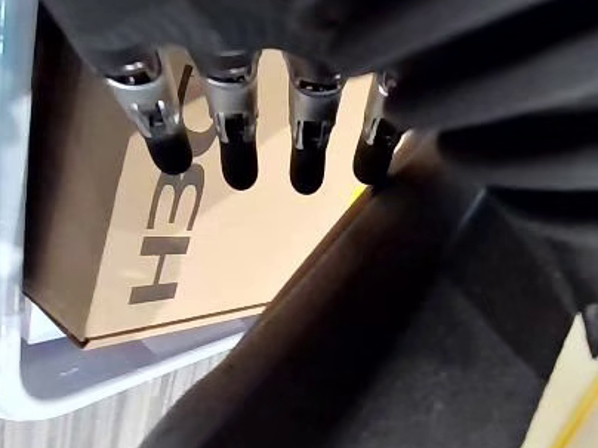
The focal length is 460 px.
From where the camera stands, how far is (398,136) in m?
0.15

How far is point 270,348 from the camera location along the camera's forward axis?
109 mm

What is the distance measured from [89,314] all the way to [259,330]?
0.24 meters

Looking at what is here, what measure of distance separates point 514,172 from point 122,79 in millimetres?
93

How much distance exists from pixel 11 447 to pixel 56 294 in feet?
2.83

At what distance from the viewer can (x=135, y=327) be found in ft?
1.12

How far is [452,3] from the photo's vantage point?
55 mm

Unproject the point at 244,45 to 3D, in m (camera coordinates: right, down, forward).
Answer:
(-0.010, -0.033, 0.091)

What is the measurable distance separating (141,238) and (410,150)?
0.22m

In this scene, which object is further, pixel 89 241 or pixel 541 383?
pixel 89 241

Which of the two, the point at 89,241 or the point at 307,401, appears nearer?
the point at 307,401

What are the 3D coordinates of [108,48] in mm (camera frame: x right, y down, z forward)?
(-39, -36, 101)

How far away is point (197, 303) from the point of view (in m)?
0.38

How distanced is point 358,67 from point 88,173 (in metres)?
0.27

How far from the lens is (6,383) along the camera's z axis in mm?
338

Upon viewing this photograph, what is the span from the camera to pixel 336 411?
90mm

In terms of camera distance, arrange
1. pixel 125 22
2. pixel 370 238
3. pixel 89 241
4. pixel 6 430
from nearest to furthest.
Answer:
pixel 125 22 → pixel 370 238 → pixel 89 241 → pixel 6 430

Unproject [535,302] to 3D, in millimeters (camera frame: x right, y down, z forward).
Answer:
(59, 20, 115)

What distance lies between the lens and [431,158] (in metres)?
0.14

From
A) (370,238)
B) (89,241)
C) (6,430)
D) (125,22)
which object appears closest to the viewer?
(125,22)

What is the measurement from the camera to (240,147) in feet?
0.56

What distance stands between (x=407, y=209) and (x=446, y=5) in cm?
7.7
